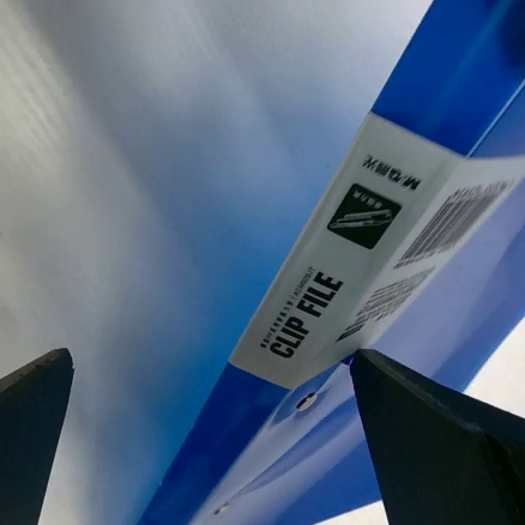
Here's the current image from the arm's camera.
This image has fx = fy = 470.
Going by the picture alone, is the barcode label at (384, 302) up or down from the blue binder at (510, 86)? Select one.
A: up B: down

B: down

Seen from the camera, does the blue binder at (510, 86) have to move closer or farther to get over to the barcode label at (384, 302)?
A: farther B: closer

A: farther

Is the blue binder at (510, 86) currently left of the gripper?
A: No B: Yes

A: No

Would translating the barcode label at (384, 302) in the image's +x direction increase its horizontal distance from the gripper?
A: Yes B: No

A: Yes

